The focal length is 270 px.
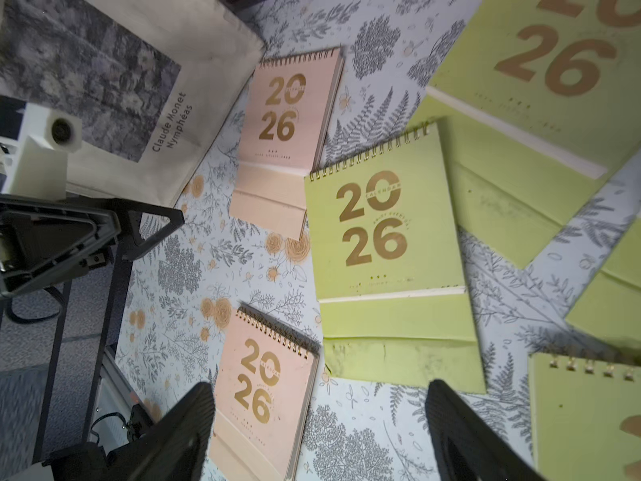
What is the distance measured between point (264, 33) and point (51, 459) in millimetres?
665

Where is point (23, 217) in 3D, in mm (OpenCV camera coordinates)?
(-205, -15, 181)

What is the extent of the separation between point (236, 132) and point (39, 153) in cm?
25.6

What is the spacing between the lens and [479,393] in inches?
8.55

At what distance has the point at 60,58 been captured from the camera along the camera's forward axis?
12.69 inches

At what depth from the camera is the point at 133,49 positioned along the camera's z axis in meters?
0.350

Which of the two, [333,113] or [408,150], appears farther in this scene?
[333,113]

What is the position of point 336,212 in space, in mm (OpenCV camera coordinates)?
(17, -29, 297)

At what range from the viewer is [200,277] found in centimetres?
45.2

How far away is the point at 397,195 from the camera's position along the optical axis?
0.259 meters

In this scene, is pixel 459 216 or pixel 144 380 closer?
pixel 459 216

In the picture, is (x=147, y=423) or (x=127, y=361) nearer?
(x=147, y=423)

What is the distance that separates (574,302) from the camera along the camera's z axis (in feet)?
0.631

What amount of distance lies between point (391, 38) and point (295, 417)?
0.403 metres

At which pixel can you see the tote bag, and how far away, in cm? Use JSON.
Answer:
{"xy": [160, 104], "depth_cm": 40.4}

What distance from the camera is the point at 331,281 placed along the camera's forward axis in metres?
0.293

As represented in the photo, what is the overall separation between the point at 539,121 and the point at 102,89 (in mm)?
495

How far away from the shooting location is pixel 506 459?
0.204 feet
